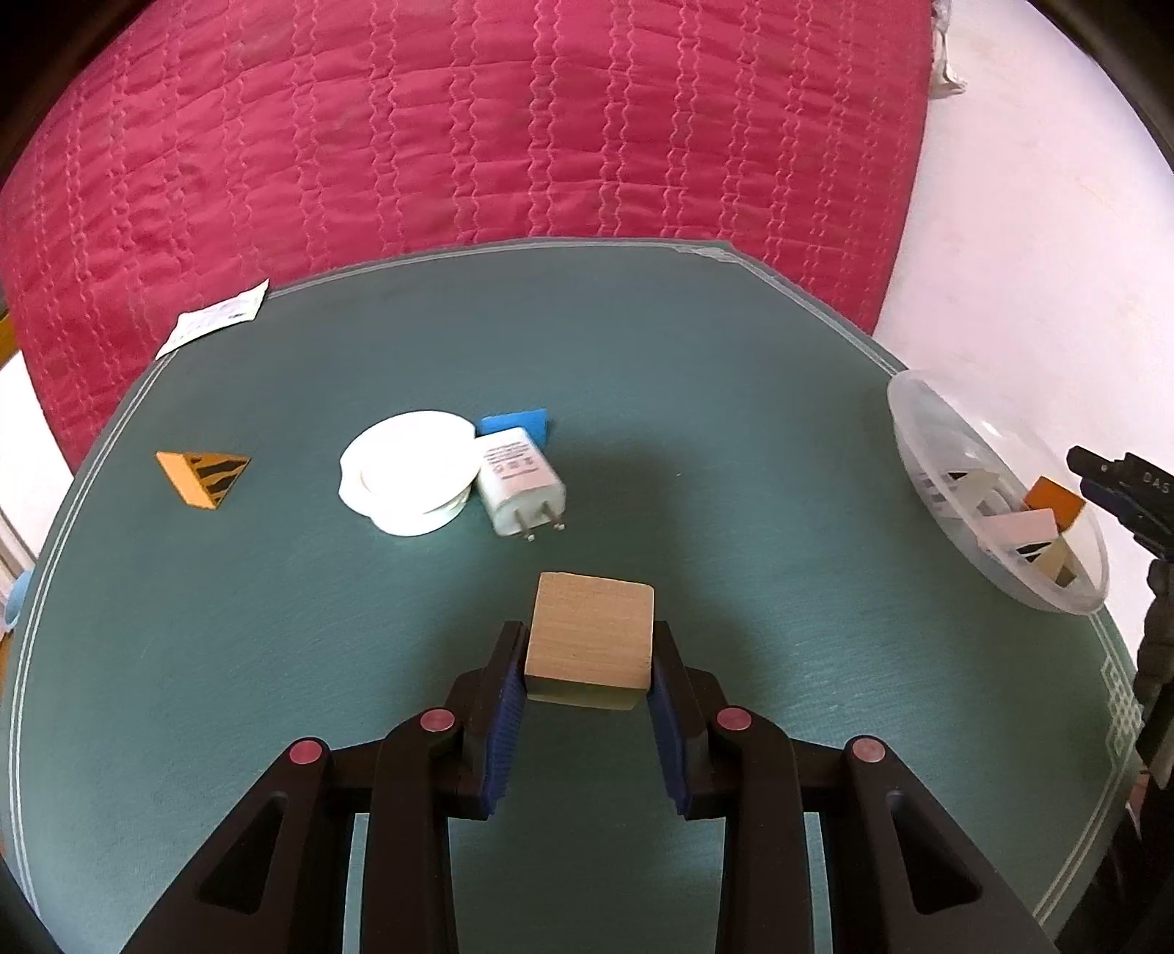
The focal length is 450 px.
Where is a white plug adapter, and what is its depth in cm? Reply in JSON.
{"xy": [521, 481], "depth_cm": 17.8}
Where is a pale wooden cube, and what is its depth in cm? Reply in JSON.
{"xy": [593, 624], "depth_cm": 10.7}
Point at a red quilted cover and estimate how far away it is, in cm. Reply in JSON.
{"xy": [439, 147], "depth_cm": 39.6}
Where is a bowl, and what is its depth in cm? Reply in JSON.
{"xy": [954, 439], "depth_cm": 27.3}
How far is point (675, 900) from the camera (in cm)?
9.8
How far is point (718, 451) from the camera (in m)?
0.233
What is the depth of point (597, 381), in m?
0.271
